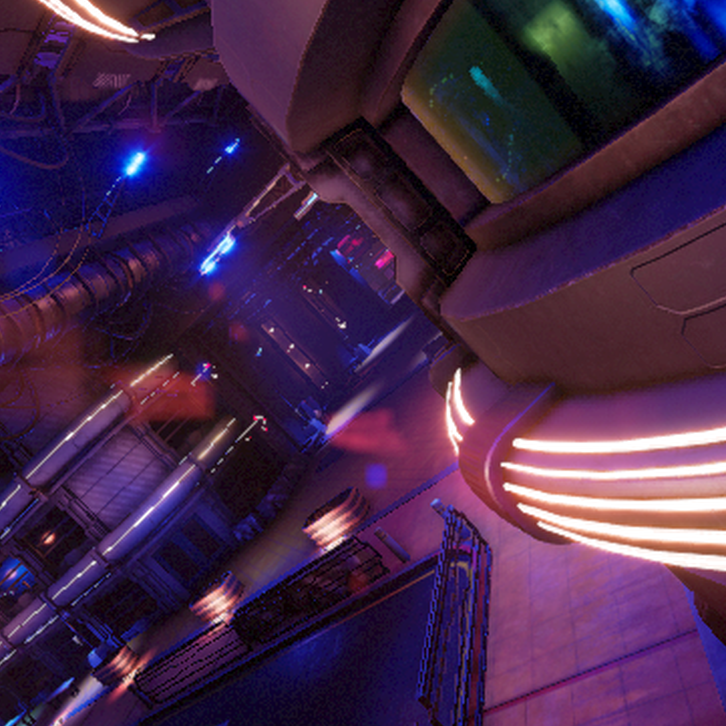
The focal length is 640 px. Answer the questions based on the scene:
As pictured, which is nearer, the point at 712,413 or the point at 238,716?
the point at 712,413

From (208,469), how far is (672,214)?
2826cm

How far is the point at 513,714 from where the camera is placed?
353 inches

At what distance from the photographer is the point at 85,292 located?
1921 centimetres

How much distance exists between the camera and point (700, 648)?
7.95 meters

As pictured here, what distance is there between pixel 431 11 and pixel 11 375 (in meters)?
28.0

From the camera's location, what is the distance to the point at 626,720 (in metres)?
7.74

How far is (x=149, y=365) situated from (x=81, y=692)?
16181mm

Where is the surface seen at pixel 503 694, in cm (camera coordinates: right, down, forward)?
(201, 491, 943)

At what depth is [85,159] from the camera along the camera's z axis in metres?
30.4

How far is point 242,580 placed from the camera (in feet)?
78.9

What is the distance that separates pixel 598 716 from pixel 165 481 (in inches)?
893

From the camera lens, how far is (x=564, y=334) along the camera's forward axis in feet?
11.6

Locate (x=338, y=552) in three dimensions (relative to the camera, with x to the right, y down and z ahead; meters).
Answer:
(-0.71, 4.95, 16.37)

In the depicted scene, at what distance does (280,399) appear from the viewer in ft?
125

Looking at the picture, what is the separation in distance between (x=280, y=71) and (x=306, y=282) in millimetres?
47529

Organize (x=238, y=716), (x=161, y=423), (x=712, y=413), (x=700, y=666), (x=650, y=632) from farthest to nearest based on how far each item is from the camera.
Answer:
(x=161, y=423) > (x=238, y=716) > (x=650, y=632) > (x=700, y=666) > (x=712, y=413)

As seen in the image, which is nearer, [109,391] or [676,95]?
[676,95]

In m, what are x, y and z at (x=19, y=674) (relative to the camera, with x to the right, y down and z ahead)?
(-19.69, 17.86, 33.09)

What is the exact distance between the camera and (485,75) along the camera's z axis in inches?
146

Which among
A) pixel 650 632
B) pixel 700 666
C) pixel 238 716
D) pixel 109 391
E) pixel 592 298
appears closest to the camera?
pixel 592 298

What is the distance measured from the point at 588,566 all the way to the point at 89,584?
24.5 m

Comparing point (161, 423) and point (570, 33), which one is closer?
point (570, 33)
